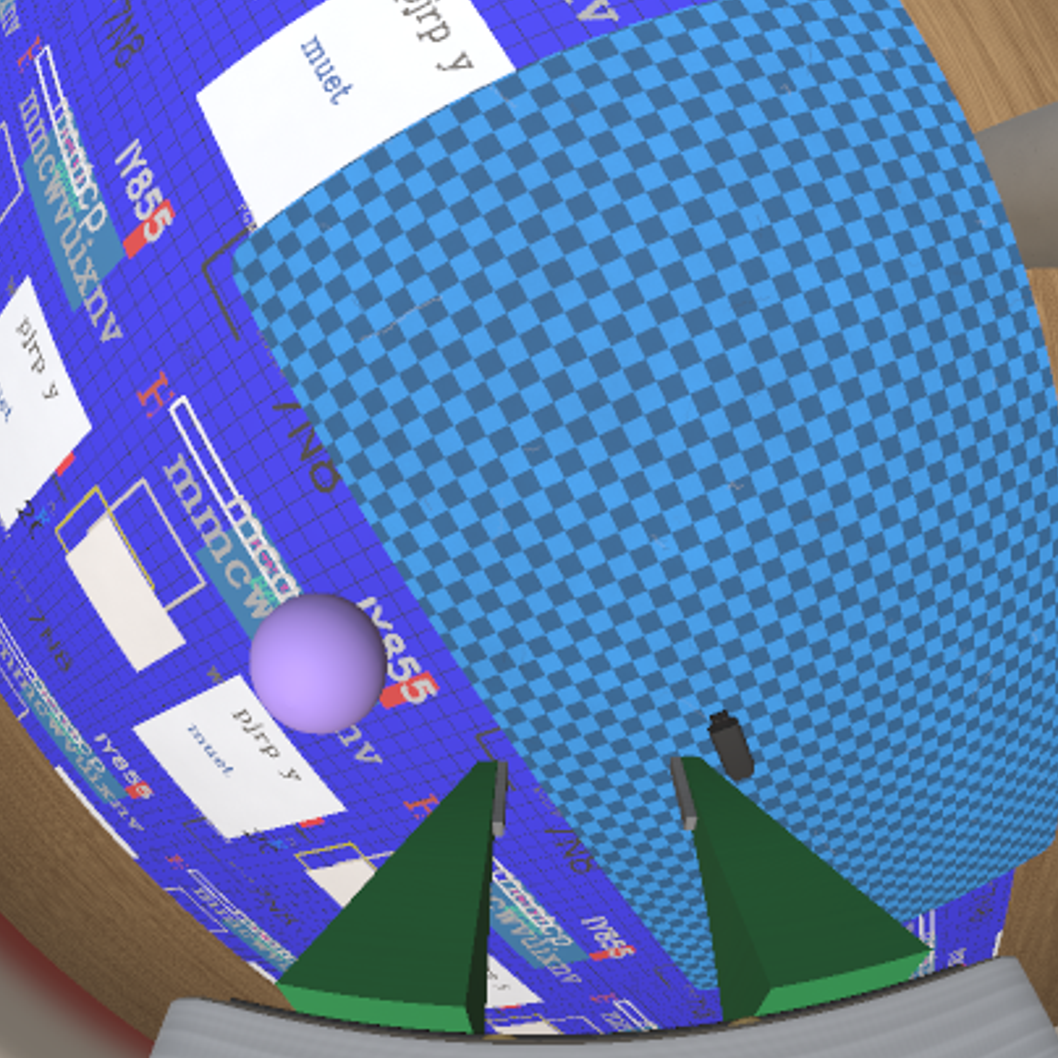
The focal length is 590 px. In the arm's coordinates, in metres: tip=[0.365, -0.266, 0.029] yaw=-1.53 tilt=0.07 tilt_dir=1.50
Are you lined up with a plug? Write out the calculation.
Plug: pixel (731, 745)
Where the gripper would land: (591, 590)
Error right in the picture ≈ 0.065 m
Error up in the picture ≈ -0.072 m
Picture right, in the arm's axes = (cos(yaw), sin(yaw)) = (cos(-1.53), sin(-1.53)) = (0.041, -0.999)
Picture up, in the arm's axes = (-sin(yaw), cos(yaw)) = (0.999, 0.041)
Move = error right × picture right + error up × picture up = 0.065 × (0.041, -0.999) + (-0.072) × (0.999, 0.041) = (-0.069, -0.068) m
Target = tip + move = (0.365, -0.266) + (-0.069, -0.068) = (0.296, -0.334) m
Distance to move = √((-0.069)² + (-0.068)²) = 0.097 m
Lined up (within 0.02 m)? 0.097 ≥ 0.02, so no
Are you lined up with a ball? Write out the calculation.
Ball: pixel (318, 663)
Where the gripper would land: (591, 590)
Error right in the picture ≈ -0.095 m
Error up in the picture ≈ -0.008 m
Picture right, in the arm's axes = (cos(yaw), sin(yaw)) = (cos(-1.53), sin(-1.53)) = (0.041, -0.999)
Picture up, in the arm's axes = (-sin(yaw), cos(yaw)) = (0.999, 0.041)
Move = error right × picture right + error up × picture up = -0.095 × (0.041, -0.999) + (-0.008) × (0.999, 0.041) = (-0.012, 0.095) m
Target = tip + move = (0.365, -0.266) + (-0.012, 0.095) = (0.353, -0.171) m
Distance to move = √((-0.012)² + 0.095²) = 0.096 m
Lined up (within 0.02 m)? 0.096 ≥ 0.02, so no
